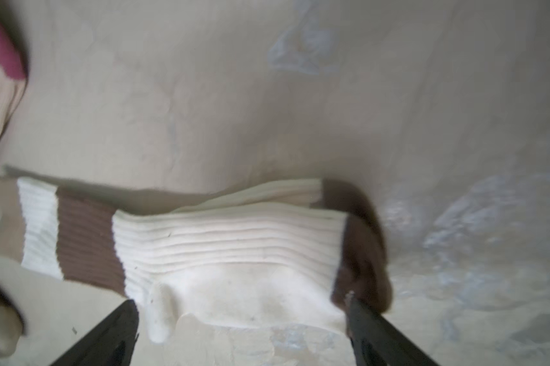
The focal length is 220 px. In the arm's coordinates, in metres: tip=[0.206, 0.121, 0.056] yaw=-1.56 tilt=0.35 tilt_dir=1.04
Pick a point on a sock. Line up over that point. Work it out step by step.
Sock: pixel (237, 261)
Where the gripper would land: (262, 266)
Offset right in the image ≈ -0.015 m
Offset up in the image ≈ 0.001 m
Image right, in the arm's axes = (cos(yaw), sin(yaw)) = (cos(-1.56), sin(-1.56)) = (0.011, -1.000)
Image up, in the arm's axes = (-sin(yaw), cos(yaw)) = (1.000, 0.011)
Move = offset right · image right + offset up · image up = -0.015 · (0.011, -1.000) + 0.001 · (1.000, 0.011) = (0.001, 0.015) m
New position = tip + move = (0.206, 0.121) + (0.001, 0.015) = (0.207, 0.136) m
Distance to move = √(0.001² + 0.015²) = 0.015 m
Lined up to begin with (within 0.02 m)? 0.015 < 0.02, so yes
